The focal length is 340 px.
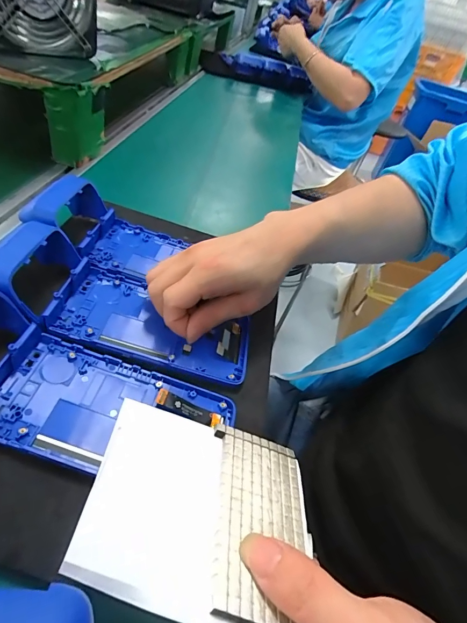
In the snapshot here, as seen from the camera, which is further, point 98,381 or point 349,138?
point 349,138

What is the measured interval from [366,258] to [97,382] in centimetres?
29.0

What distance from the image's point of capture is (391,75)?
94.0cm

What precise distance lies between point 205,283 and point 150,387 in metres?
0.088

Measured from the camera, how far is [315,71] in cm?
94.9

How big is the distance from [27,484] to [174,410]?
0.099 metres

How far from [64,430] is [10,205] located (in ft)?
0.967

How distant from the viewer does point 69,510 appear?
190 millimetres

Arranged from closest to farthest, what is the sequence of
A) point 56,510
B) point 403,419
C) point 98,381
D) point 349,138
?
point 56,510
point 98,381
point 403,419
point 349,138

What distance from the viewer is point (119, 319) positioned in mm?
284

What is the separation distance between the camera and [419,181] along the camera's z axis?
1.137 feet

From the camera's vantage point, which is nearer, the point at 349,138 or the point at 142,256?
the point at 142,256

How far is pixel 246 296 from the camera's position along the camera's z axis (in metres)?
0.277

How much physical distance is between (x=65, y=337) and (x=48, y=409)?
5.8 centimetres

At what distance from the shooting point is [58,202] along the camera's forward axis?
0.302 meters

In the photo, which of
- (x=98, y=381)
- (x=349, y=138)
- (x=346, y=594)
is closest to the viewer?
(x=346, y=594)

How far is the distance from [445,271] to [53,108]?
1.514ft

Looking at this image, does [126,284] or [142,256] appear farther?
[142,256]

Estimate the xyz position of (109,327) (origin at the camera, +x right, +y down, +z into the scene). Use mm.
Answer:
(-105, 13, 276)

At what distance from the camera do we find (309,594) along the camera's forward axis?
148 millimetres

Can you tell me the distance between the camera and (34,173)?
1.529 feet

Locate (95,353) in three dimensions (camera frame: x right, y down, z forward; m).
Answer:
(-0.107, 0.032, 0.253)

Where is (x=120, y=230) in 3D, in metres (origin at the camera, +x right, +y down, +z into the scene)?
(-0.127, -0.090, 0.363)
